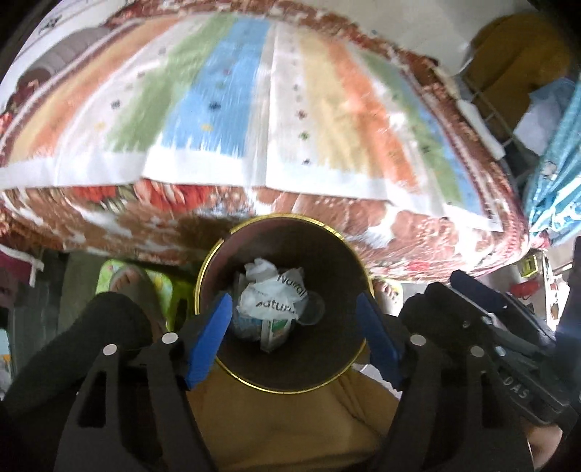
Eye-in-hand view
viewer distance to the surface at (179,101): 27.1 cm
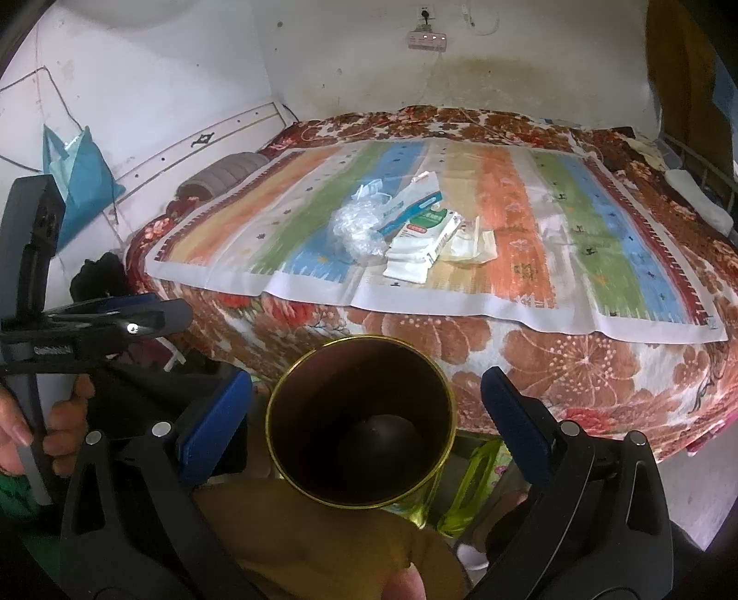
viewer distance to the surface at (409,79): 110.3 cm
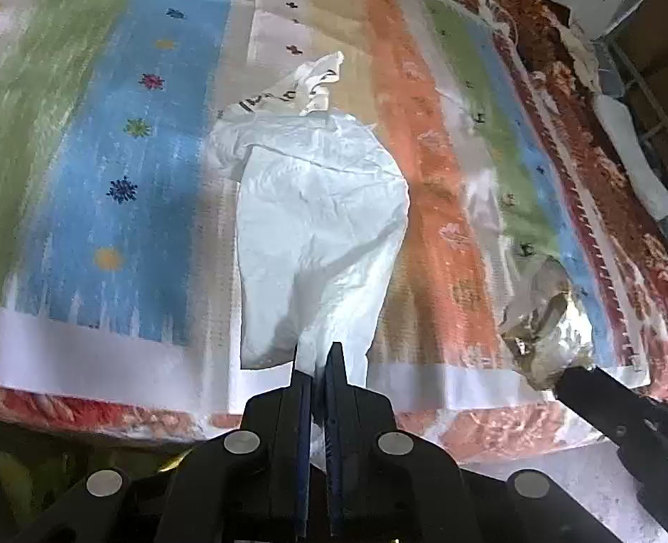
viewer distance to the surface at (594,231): 70.3 cm
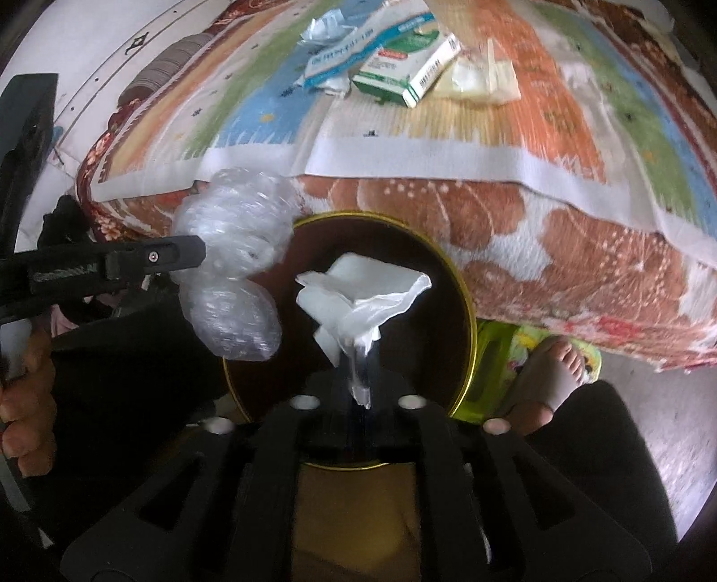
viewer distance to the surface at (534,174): 17.4 cm
